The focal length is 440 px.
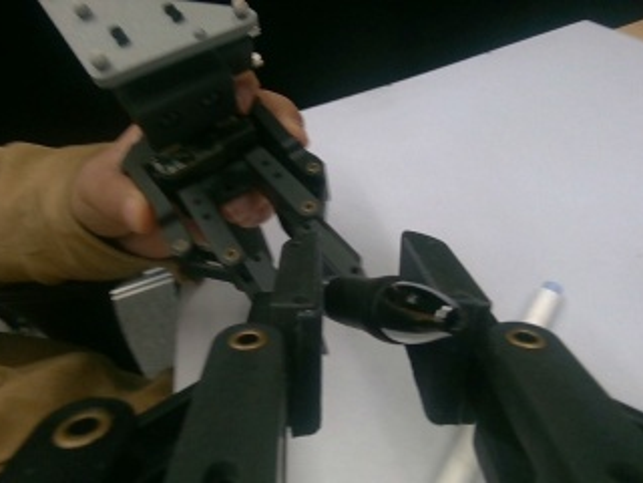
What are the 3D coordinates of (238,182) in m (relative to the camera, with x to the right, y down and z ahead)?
(-0.039, -0.028, 0.206)

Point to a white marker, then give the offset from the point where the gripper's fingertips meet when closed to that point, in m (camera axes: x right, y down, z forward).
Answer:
(541, 296), offset (0.116, 0.025, 0.134)

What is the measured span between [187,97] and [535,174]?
0.27 metres

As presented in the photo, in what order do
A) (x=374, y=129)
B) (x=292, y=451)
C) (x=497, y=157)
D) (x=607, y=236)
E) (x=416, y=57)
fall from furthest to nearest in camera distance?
(x=416, y=57), (x=374, y=129), (x=497, y=157), (x=607, y=236), (x=292, y=451)

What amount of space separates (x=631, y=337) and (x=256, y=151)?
215 mm

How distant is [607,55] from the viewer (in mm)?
444

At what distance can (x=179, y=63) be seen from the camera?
6.76 inches

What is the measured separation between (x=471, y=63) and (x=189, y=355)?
428 millimetres

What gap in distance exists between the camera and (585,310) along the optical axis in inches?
9.66

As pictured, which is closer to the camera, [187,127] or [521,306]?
[187,127]

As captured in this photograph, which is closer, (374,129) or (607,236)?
(607,236)

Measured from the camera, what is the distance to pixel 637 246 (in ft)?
0.88

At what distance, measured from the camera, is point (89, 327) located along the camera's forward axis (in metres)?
0.38

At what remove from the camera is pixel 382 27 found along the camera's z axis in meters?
0.70

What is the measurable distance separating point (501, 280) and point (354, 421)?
0.13 metres

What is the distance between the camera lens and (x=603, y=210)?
0.30m

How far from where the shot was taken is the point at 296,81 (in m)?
0.70

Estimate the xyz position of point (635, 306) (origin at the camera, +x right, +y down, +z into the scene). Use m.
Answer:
(0.173, 0.036, 0.241)
